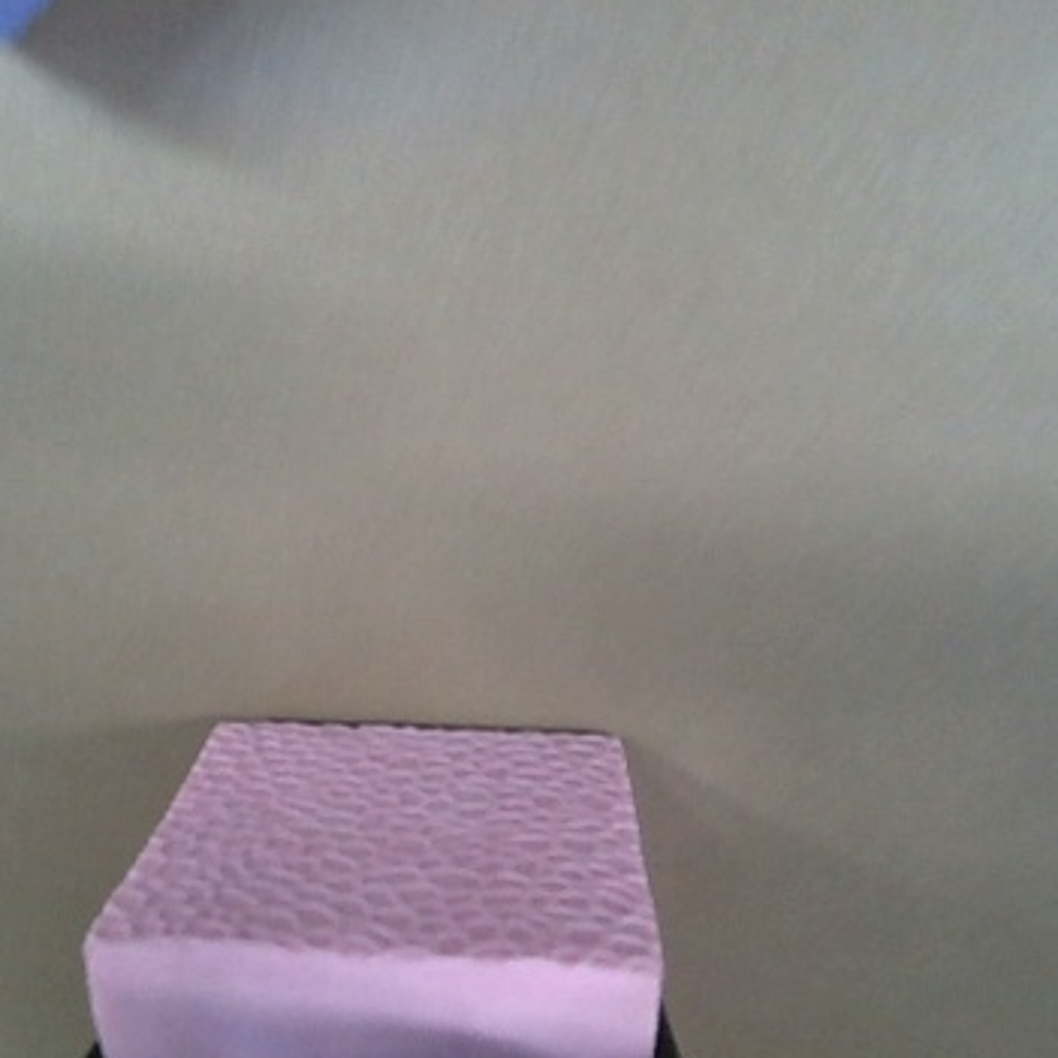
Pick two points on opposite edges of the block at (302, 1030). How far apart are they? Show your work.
Physical size ≈ 5.7 cm
Opposite edges: (97, 1030), (652, 1030)
Apparent size = 652 - 97 = 555 px
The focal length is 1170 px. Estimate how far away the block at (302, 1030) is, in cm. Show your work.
Distance from the camera = focal length × physical size / apparent size = 1170 × 5.7 / 555 = 12.0 cm
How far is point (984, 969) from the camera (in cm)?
18.1
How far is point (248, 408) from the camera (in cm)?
16.2
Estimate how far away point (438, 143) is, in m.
0.151
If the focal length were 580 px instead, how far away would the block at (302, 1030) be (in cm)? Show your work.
Distance from the camera = focal length × physical size / apparent size = 580 × 5.7 / 555 = 6.0 cm
